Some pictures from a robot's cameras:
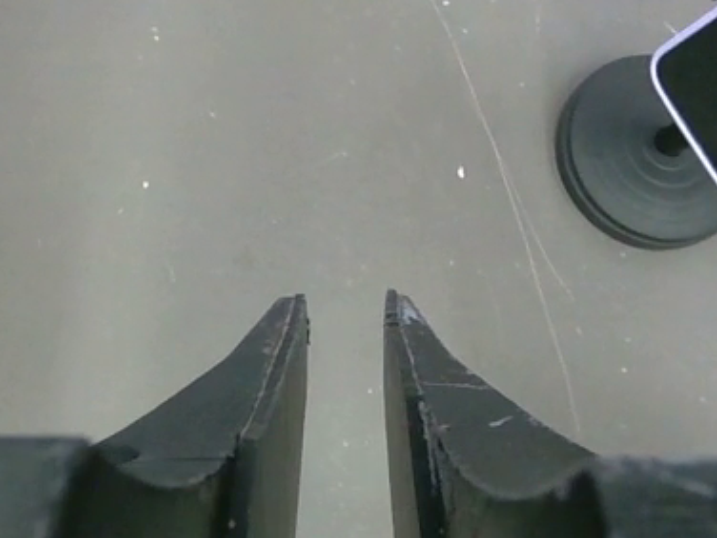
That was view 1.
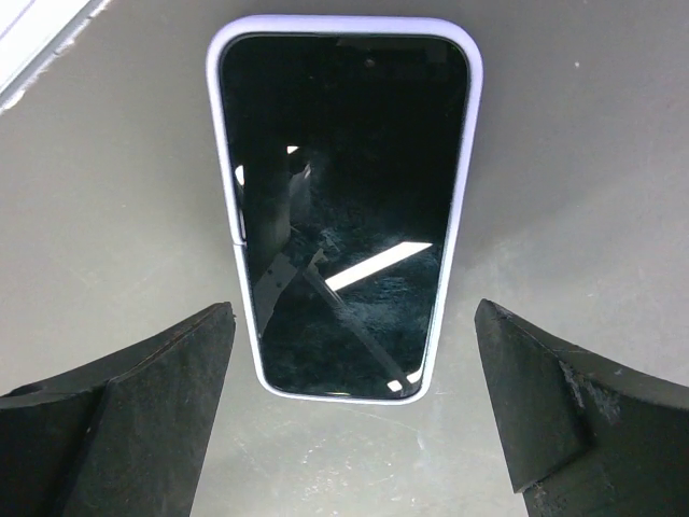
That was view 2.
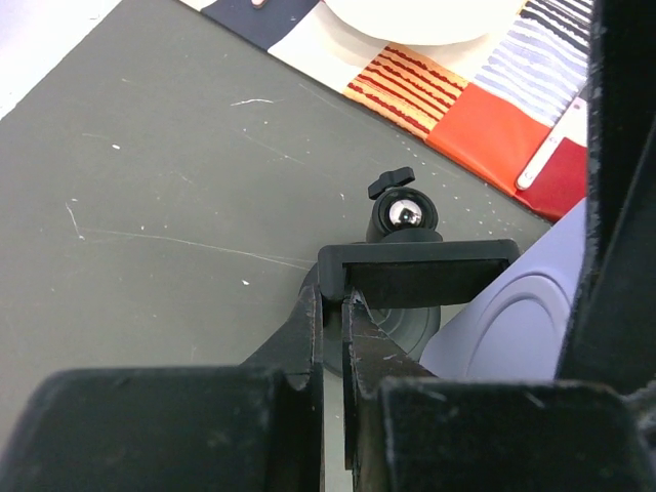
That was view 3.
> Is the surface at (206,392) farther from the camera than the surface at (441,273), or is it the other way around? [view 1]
the surface at (441,273)
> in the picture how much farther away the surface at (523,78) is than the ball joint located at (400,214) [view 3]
9.0 inches
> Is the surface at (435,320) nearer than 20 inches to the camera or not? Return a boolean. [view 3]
true
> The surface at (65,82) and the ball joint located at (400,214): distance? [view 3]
16.2 inches
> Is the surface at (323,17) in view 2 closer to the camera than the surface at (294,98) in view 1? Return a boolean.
true
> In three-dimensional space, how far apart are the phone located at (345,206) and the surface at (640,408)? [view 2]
3.7 inches
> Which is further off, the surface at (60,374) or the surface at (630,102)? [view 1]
the surface at (630,102)
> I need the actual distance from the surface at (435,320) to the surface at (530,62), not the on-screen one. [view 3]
11.1 inches
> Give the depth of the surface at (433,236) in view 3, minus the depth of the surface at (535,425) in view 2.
2.0 inches
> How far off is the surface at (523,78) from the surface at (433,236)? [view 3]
12.8 inches
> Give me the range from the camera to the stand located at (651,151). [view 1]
16.5 inches
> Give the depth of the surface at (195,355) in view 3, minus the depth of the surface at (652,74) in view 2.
7.9 inches
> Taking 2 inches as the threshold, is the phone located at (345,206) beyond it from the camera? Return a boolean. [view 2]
true
